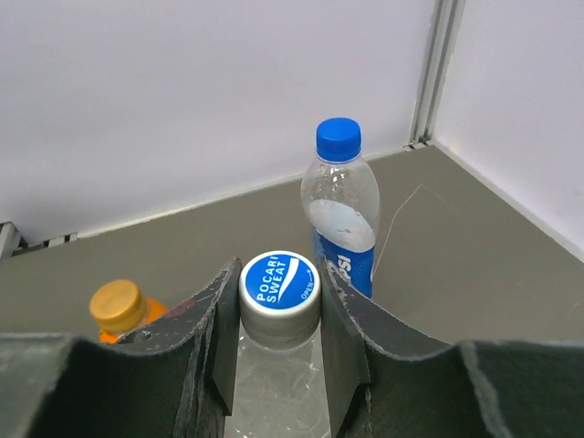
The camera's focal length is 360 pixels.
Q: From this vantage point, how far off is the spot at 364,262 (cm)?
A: roughly 29.5 centimetres
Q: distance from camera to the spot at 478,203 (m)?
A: roughly 0.527 metres
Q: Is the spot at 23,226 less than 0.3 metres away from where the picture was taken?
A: nope
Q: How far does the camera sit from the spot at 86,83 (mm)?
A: roughly 460 millimetres
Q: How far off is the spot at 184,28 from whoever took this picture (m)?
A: roughly 0.459 metres
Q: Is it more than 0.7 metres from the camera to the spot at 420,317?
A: nope
